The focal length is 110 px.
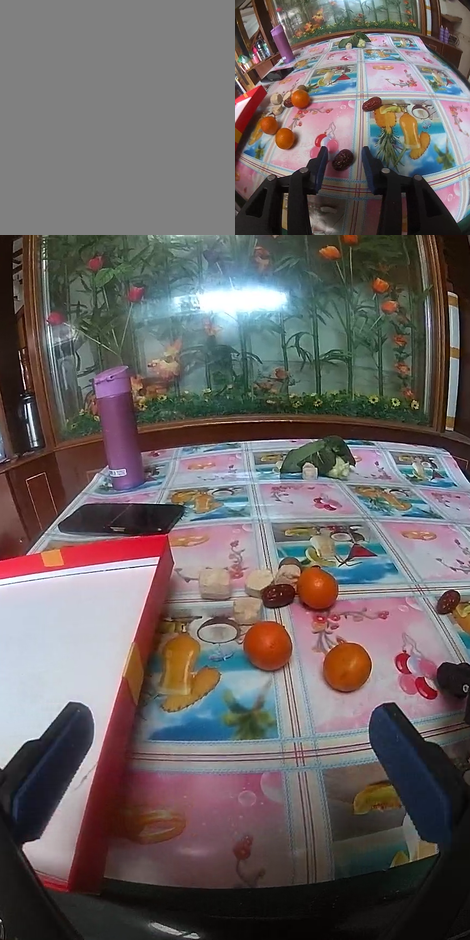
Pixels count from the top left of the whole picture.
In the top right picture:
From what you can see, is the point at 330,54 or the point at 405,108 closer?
the point at 405,108

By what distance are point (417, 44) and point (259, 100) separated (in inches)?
25.61

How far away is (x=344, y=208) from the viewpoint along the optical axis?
85 mm

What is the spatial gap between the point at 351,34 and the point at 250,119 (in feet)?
4.046

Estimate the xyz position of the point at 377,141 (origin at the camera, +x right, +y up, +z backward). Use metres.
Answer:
(0.032, -0.029, -0.135)

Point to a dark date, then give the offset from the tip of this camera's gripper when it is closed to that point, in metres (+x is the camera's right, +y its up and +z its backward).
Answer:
[342,159], offset (-0.001, -0.005, 0.016)

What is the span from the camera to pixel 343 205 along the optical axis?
0.088 meters

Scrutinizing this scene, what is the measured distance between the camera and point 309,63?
1.163 feet

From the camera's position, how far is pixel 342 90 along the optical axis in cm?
21.1

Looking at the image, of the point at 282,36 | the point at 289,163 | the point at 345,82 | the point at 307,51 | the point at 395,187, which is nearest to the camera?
the point at 395,187

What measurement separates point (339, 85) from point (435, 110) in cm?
19.3

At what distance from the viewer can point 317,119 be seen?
0.170 m

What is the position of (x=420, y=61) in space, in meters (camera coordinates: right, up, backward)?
(0.224, 0.180, -0.277)

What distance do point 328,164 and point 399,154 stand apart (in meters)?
0.086

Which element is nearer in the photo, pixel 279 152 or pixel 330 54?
pixel 279 152

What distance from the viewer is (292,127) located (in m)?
0.167

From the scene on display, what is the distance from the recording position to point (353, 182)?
0.104m

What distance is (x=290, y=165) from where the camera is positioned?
0.123m
